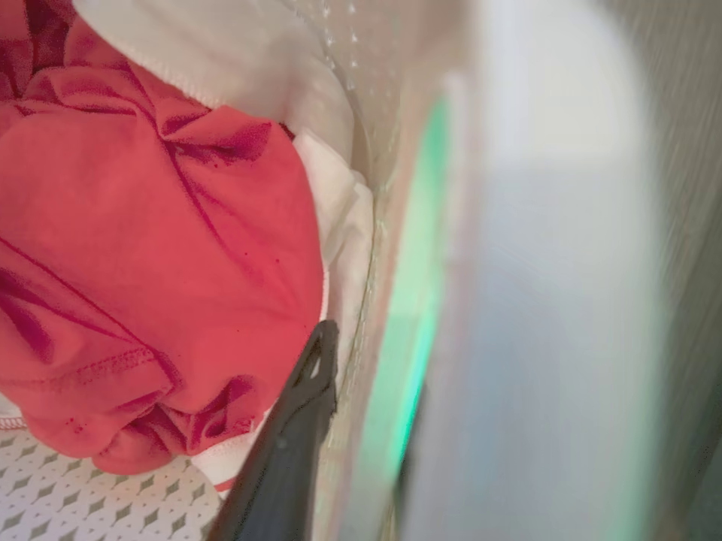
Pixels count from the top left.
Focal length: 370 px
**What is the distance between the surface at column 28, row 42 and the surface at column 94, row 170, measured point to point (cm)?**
6.1 centimetres

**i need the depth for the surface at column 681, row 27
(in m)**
0.147 metres

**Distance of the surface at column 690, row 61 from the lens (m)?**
0.149 metres

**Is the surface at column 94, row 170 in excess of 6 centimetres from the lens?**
yep

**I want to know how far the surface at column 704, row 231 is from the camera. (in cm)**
16.3 centimetres

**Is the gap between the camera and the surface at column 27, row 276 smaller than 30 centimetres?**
yep

